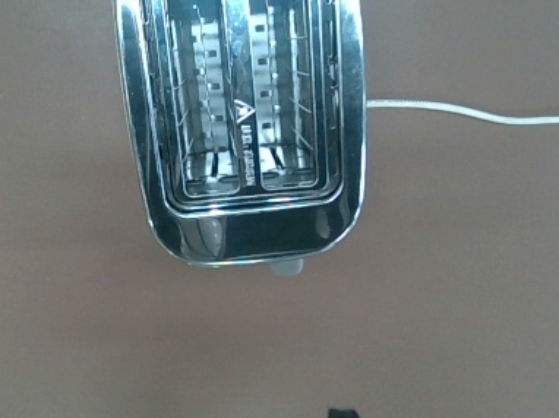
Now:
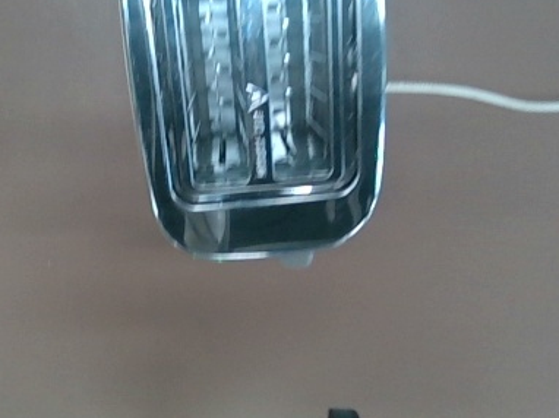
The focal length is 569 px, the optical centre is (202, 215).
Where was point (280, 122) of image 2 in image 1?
[269, 136]
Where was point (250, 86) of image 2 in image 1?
[239, 102]
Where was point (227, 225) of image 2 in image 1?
[219, 232]
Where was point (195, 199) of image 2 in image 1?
[188, 207]
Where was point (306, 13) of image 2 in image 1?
[293, 35]
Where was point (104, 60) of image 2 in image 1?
[101, 80]
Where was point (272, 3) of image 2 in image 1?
[259, 24]
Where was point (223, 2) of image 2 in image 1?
[213, 25]
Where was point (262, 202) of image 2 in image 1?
[252, 209]
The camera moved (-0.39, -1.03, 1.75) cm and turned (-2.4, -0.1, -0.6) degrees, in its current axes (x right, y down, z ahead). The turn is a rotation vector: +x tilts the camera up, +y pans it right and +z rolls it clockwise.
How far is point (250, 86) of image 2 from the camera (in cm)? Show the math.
In image 1: (239, 102)
Lens distortion: small
With the camera's turn undone = (239, 102) rotated by (2.4, 0.1, 0.6) degrees = (242, 77)
Parallax in y = 77 - 86 = -9 px, too small to triangulate
Depth by eye: about 36.1 cm
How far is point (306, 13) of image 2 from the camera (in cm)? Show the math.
In image 1: (293, 35)
Lens distortion: small
With the camera's turn undone = (293, 35) rotated by (2.4, 0.1, 0.6) degrees = (297, 9)
Parallax in x = 297 - 306 = -9 px, too small to triangulate
Depth by eye: about 33.8 cm
